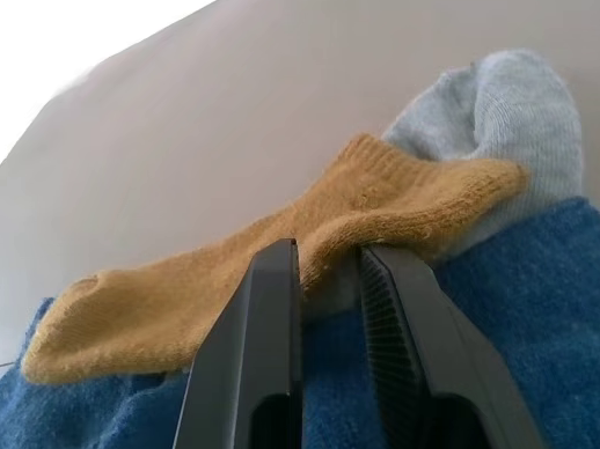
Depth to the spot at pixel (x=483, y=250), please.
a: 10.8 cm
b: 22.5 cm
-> a
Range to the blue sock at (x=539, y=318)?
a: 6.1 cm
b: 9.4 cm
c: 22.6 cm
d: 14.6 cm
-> b
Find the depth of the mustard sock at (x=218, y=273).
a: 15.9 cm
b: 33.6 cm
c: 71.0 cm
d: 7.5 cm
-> a
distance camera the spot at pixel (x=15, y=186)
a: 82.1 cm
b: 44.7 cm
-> b
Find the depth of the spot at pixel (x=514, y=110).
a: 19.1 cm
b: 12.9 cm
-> b
